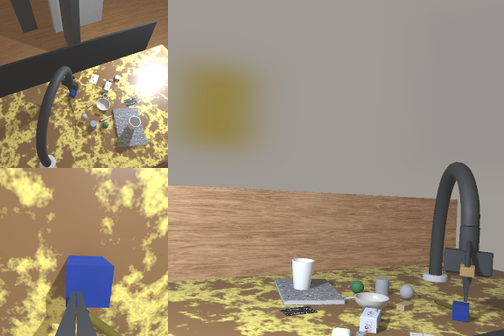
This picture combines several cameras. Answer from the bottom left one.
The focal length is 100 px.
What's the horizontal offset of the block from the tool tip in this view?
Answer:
0.011 metres to the right.
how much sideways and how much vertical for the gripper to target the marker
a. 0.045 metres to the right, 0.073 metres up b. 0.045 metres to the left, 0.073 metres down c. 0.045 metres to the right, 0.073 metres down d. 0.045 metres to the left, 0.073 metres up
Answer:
c.
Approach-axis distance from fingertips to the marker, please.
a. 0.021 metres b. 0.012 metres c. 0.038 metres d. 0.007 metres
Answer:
c.
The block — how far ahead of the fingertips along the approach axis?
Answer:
0.006 metres.
